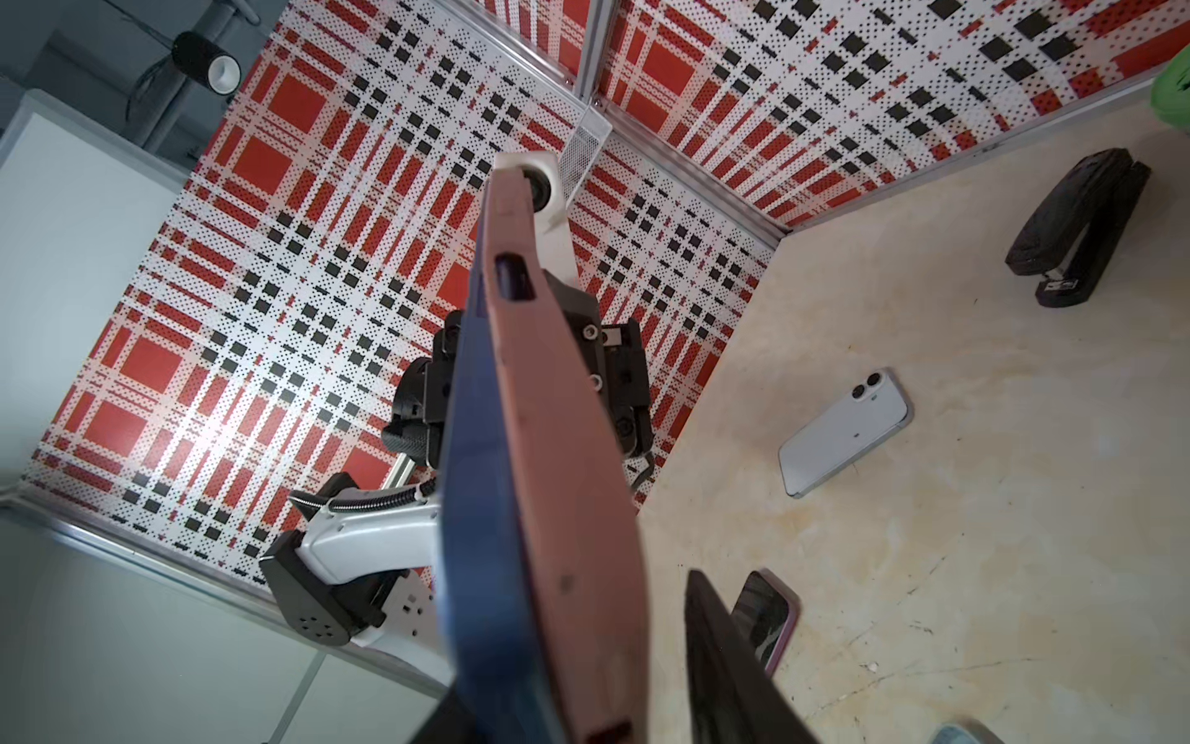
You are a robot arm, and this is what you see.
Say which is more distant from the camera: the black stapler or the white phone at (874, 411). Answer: the white phone
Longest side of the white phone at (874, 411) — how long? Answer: 14.5 cm
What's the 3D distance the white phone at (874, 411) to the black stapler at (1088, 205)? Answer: 20.0 cm
